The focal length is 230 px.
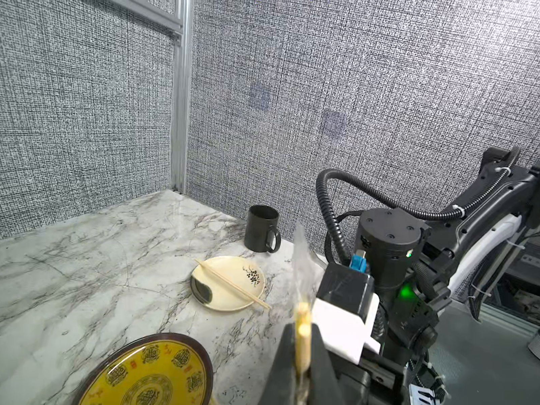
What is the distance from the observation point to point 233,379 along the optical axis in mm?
330

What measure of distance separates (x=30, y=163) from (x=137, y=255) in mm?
278

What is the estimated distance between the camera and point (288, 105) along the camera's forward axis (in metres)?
0.649

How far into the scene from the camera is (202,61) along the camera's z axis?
72.5cm

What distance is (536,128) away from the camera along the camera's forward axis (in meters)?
0.433

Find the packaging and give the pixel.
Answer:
(301, 252)

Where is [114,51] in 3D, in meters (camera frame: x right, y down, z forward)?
(-0.368, -0.339, 0.598)

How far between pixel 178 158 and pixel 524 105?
0.959 meters

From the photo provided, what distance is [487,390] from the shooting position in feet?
1.200

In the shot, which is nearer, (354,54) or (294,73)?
(354,54)

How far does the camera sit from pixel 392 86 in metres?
0.531

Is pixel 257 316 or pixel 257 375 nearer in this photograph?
pixel 257 375

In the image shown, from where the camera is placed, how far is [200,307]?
425 millimetres

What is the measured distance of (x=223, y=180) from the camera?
81.0 centimetres

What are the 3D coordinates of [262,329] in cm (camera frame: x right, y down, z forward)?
(-1.1, 21.4, 40.7)

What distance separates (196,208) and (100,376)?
1.531 ft

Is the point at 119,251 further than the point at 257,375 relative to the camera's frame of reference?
Yes

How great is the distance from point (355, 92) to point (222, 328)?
1.921 ft
